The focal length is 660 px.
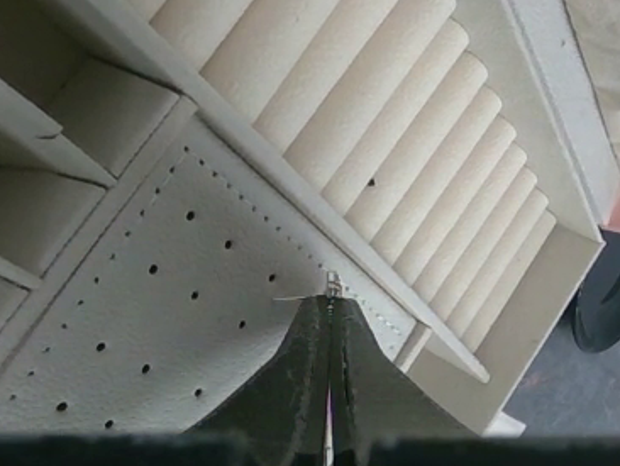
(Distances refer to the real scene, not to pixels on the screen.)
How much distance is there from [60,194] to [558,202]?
0.166 metres

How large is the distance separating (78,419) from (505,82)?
131mm

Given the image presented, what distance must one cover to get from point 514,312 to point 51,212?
16.8cm

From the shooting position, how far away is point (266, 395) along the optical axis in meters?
0.091

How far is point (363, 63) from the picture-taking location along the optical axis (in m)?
0.148

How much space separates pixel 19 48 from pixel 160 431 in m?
0.080

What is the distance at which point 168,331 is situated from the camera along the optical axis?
129 mm

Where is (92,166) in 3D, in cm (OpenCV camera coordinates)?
(-3.5, -1.1, 10.7)

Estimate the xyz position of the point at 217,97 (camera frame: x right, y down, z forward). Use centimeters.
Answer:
(-1.6, -2.4, 11.6)

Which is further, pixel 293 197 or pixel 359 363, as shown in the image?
pixel 293 197

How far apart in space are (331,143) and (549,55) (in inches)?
2.72

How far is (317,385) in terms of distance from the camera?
95 mm

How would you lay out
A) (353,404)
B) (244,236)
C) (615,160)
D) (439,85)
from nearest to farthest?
1. (353,404)
2. (244,236)
3. (439,85)
4. (615,160)

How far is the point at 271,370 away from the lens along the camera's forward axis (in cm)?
10.2

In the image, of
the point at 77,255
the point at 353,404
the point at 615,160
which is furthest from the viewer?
the point at 615,160

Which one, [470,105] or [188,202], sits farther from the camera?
[470,105]

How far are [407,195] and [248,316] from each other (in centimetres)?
5.8

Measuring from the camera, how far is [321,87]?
142mm

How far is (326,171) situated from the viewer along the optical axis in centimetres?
15.2

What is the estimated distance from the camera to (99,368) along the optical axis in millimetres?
121

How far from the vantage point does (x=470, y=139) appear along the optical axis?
18.4cm

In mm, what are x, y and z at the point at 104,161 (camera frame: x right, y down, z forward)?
(-34, -12, 110)

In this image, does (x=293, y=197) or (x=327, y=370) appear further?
(x=293, y=197)
